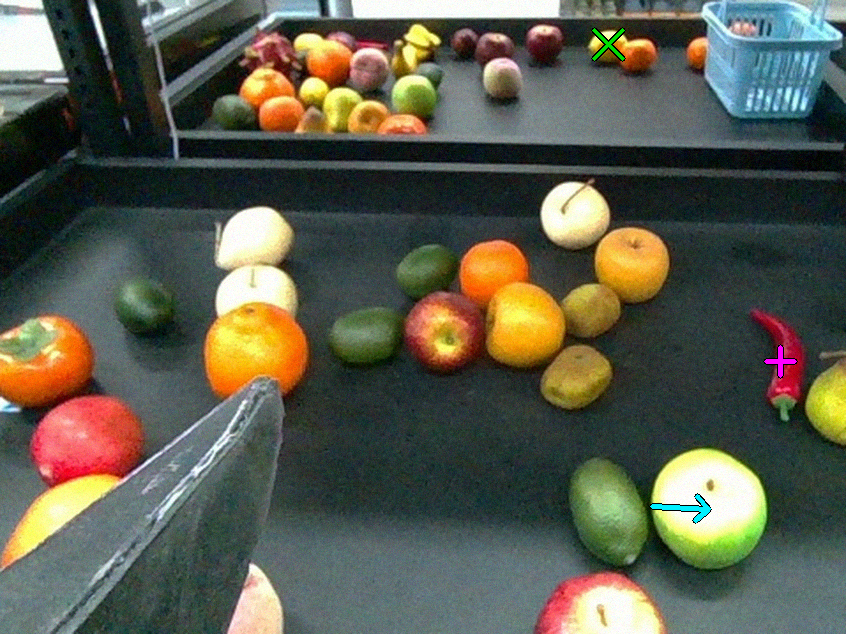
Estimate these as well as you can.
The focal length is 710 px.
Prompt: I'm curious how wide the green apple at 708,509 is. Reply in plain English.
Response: It measures about 8.4 cm.

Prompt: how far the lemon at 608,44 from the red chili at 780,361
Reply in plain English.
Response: Roughly 119.2 cm.

